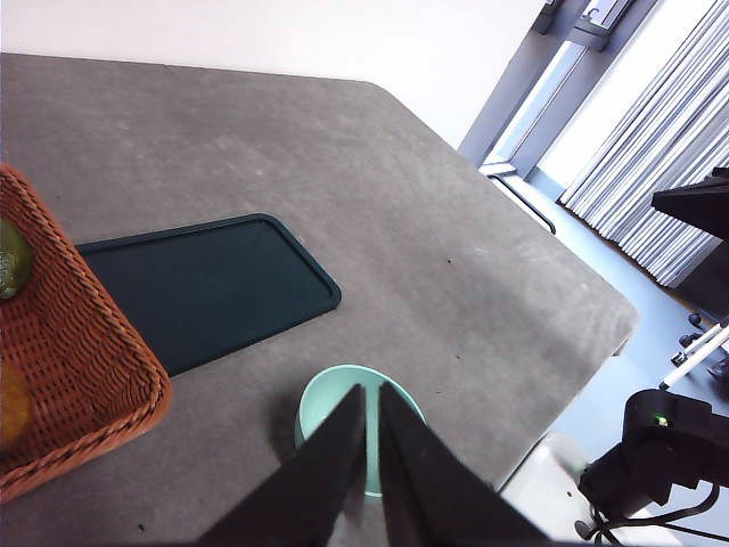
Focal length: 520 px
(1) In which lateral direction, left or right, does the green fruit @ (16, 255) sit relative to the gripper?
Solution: Left.
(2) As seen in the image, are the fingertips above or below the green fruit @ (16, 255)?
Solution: Below.
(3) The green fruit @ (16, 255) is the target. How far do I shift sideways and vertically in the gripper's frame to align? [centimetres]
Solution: 27.2 cm left; 5.4 cm down.
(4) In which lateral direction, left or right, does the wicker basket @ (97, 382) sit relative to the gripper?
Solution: Left.
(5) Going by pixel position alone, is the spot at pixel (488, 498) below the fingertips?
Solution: Yes.
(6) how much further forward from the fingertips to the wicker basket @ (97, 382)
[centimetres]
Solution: 23.0 cm.
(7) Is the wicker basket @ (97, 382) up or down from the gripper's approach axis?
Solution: Down.
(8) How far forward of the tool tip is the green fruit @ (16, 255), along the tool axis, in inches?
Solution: 10.6 in.
